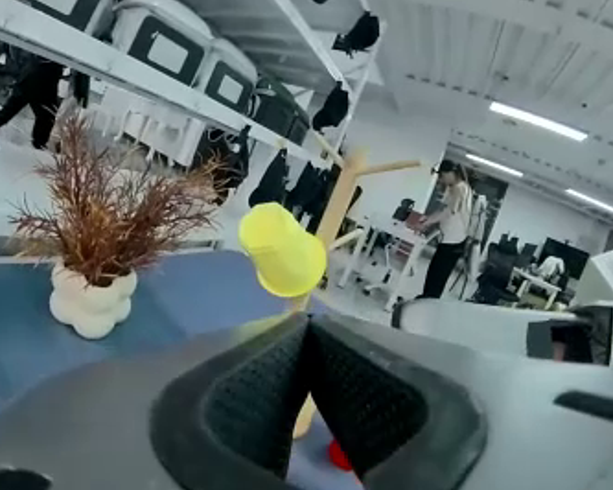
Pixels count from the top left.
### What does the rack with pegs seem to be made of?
wood

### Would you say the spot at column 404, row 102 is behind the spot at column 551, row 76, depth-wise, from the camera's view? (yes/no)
yes

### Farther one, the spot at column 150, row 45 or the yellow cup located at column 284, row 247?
the spot at column 150, row 45

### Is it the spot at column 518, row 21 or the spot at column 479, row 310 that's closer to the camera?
the spot at column 479, row 310

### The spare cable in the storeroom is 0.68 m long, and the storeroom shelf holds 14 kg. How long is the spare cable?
0.68 m

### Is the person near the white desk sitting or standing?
The person is standing.

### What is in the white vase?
a reddish-brown bushy plant

